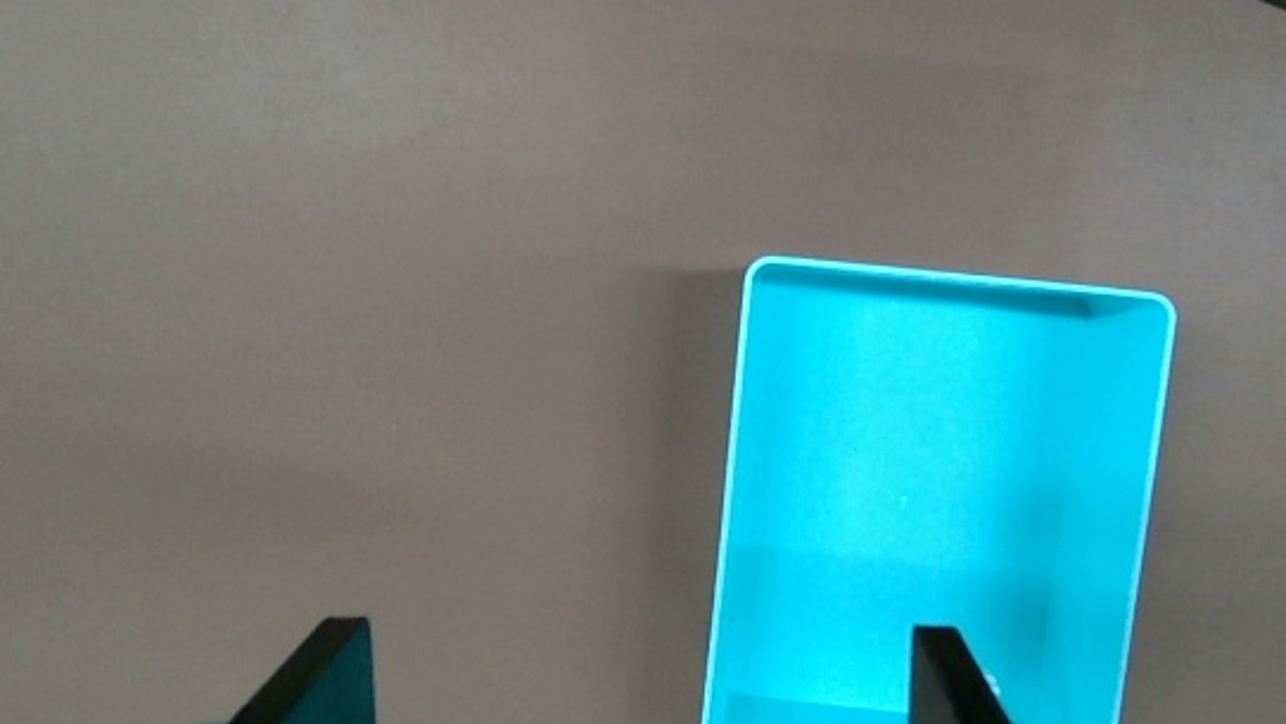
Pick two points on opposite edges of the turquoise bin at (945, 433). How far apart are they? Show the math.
True size ≈ 25.8 cm
Opposite edges: (723, 522), (1139, 563)
Size in pixels = √((1139 - 723)² + (563 - 522)²) = 418 px
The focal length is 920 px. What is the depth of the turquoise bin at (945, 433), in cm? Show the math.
Distance = focal length × true size / size in pixels = 920 × 25.8 / 418 = 56.8 cm
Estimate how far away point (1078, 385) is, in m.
0.608
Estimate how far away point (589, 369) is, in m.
0.619
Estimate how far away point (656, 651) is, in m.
0.635
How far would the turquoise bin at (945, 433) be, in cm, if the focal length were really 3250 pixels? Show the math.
Distance = focal length × true size / size in pixels = 3250 × 25.8 / 418 = 200.6 cm
